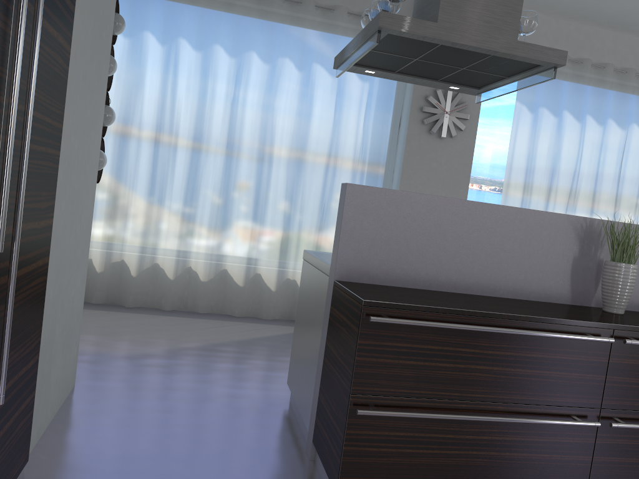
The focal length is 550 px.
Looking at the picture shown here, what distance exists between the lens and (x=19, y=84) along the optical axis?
1489 millimetres

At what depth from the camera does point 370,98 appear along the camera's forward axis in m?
5.51

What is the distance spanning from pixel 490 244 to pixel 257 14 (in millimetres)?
3641

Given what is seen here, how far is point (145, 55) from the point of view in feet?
16.6

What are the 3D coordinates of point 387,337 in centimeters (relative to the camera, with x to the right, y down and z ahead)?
(26, 37, 210)

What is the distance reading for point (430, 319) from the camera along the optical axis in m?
2.13

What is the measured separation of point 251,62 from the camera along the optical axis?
207 inches

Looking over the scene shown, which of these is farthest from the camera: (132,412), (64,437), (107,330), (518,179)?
(518,179)

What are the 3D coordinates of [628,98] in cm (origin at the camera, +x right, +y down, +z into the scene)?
(339, -154, 606)

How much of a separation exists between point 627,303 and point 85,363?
10.2 ft

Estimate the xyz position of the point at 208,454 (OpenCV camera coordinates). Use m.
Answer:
(-0.50, 0.97, 2.51)

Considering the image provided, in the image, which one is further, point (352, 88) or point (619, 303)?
point (352, 88)

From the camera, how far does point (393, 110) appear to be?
218 inches

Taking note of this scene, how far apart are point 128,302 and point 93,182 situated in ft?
7.92

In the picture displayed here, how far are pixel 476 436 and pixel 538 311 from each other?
1.95 ft

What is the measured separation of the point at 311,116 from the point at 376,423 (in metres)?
3.85

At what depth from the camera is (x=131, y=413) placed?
2.84 meters

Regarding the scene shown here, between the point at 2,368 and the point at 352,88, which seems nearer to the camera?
the point at 2,368

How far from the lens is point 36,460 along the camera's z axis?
7.41ft

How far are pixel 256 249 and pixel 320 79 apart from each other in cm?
177

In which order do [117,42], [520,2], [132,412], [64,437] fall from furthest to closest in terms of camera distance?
[117,42] → [132,412] → [520,2] → [64,437]

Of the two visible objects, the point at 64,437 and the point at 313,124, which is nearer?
the point at 64,437

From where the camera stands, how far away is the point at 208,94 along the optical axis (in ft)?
17.1
